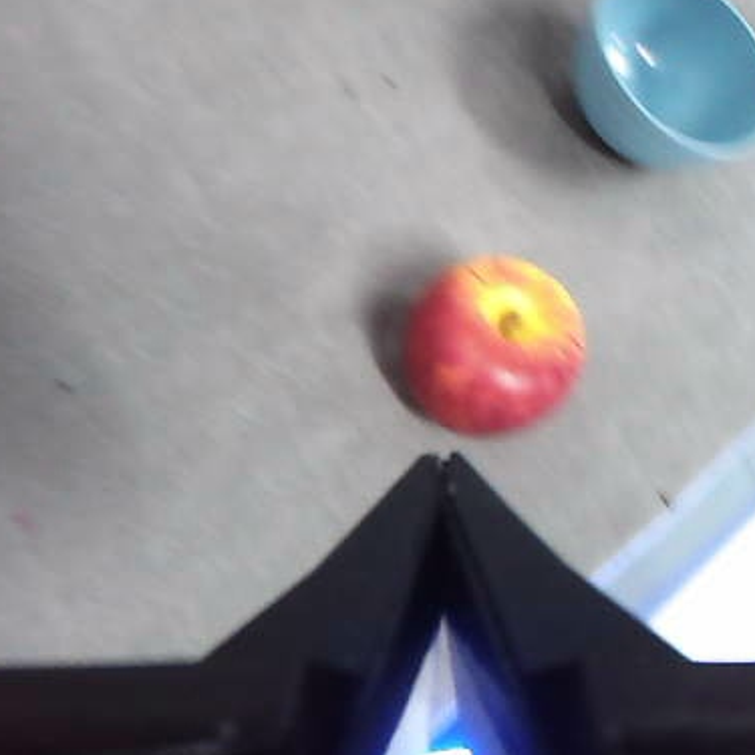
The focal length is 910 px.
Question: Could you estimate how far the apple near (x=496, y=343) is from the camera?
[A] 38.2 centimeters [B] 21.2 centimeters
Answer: A

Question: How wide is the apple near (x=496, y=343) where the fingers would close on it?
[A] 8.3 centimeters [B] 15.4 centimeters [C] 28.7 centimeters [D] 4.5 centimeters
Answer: A

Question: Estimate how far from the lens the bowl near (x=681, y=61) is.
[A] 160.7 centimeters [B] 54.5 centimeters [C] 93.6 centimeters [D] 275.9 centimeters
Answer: B

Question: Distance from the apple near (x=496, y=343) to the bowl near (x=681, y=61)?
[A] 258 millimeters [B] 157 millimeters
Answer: A

